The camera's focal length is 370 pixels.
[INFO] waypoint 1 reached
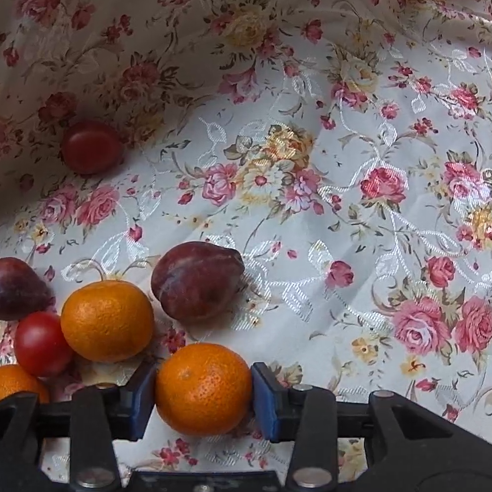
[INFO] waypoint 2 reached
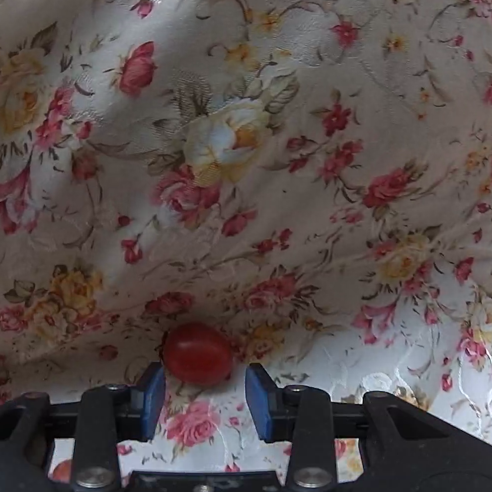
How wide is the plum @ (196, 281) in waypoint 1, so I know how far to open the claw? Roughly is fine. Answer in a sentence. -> To grasp the plum @ (196, 281) in waypoint 1, the gripper must open about 4 centimetres.
